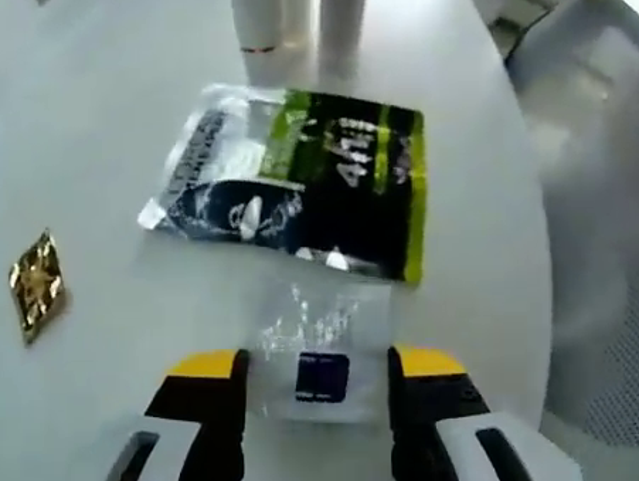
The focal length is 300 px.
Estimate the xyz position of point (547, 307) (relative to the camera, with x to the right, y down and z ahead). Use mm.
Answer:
(143, 44, 145)

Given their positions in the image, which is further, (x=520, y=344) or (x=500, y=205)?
(x=500, y=205)

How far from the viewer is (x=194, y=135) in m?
0.17

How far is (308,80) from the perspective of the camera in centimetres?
19.5

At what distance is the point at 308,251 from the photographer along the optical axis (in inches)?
5.88

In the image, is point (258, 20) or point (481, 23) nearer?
point (258, 20)

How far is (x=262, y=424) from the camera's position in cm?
12.2

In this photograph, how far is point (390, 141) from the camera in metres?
0.17

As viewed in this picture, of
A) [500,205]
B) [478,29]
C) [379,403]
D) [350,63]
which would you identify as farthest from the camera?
[478,29]

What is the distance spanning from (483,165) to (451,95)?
0.07 metres

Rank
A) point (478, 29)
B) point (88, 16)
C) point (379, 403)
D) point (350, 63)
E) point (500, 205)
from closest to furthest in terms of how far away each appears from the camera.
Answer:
1. point (379, 403)
2. point (500, 205)
3. point (350, 63)
4. point (478, 29)
5. point (88, 16)

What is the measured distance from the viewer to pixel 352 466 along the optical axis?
116mm

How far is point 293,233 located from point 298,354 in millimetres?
60

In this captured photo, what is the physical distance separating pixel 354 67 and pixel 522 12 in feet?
7.43

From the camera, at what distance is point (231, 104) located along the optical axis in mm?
183

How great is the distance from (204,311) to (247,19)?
0.548 feet

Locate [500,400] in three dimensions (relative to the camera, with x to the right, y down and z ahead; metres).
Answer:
(0.101, 0.090, 0.127)

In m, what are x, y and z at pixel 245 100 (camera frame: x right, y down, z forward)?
(-0.050, -0.095, 0.184)

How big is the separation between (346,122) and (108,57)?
272 millimetres

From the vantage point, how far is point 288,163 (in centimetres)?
16.4

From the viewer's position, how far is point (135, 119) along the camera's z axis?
0.596 ft

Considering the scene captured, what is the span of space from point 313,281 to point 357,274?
0.02 m

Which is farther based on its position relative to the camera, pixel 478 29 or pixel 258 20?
pixel 478 29
